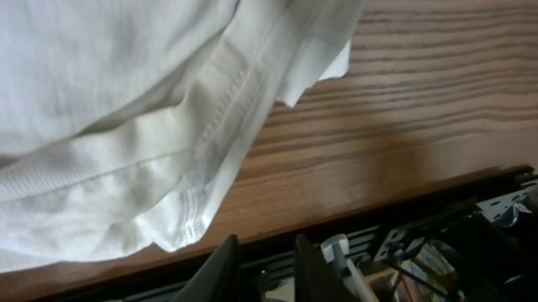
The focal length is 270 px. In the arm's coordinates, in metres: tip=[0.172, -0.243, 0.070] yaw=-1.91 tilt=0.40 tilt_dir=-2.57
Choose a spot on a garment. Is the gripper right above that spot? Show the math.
Garment: at (143, 80)
Where the gripper would land: (221, 120)
Gap right in the image ≈ -0.032 m
Gap up in the image ≈ 0.037 m
Image right, in the arm's axes = (cos(yaw), sin(yaw)) = (cos(-1.91), sin(-1.91)) = (-0.333, -0.943)
Image up, in the arm's axes = (-sin(yaw), cos(yaw)) = (0.943, -0.333)
Move = gap right × image right + gap up × image up = -0.032 × (-0.333, -0.943) + 0.037 × (0.943, -0.333) = (0.046, 0.018) m
Goal = tip + move = (0.172, -0.243) + (0.046, 0.018) = (0.218, -0.225) m
Length of the move = √(0.046² + 0.018²) = 0.049 m
Lined up (within 0.02 m)? 0.049 ≥ 0.02, so no
